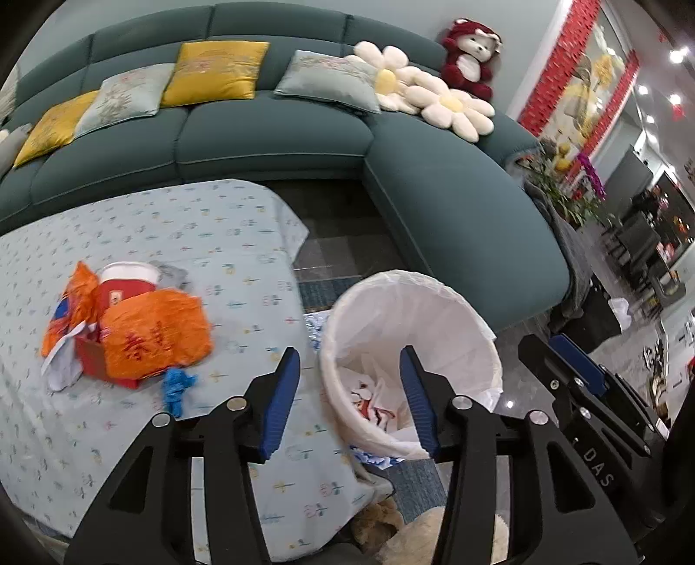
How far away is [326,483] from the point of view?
0.704ft

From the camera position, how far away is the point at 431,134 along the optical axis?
0.973 m

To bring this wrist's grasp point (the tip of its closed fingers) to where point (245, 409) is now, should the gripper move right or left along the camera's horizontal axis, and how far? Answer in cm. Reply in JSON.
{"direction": "left", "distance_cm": 3.3}

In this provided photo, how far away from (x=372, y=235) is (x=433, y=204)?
46.5cm

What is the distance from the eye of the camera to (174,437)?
59 mm

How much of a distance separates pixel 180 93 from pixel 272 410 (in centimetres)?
118.5

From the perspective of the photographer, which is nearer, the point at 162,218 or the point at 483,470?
the point at 483,470

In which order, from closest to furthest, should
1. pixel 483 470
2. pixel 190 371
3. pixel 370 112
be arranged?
pixel 483 470 → pixel 190 371 → pixel 370 112

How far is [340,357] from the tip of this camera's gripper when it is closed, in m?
0.379

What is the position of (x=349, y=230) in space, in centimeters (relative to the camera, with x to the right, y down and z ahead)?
(0.4, -21.9, 110.7)

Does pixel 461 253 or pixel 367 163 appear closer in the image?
pixel 461 253

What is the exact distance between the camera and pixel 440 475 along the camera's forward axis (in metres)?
0.606

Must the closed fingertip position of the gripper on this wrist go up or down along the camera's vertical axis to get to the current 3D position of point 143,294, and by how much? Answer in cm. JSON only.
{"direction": "up", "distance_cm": 2.2}

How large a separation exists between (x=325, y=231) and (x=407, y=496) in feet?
3.219

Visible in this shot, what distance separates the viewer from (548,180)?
1.355m

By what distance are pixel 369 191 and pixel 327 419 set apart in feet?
2.804

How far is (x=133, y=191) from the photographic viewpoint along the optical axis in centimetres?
65.6

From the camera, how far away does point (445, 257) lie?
0.614m

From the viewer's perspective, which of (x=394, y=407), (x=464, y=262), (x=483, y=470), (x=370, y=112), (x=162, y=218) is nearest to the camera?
(x=483, y=470)

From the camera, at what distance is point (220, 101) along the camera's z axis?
2.502 ft

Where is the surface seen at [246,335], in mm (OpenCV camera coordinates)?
(-119, 62, 293)

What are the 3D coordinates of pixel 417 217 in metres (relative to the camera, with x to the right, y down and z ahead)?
(0.186, -0.175, 0.693)

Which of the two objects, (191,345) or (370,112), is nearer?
(191,345)

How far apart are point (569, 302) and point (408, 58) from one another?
151.1 cm

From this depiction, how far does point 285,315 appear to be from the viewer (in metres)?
0.321

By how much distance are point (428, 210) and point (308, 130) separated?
1.627 ft

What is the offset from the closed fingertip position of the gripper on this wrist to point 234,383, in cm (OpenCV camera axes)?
(-12.3, 7.4, 12.6)
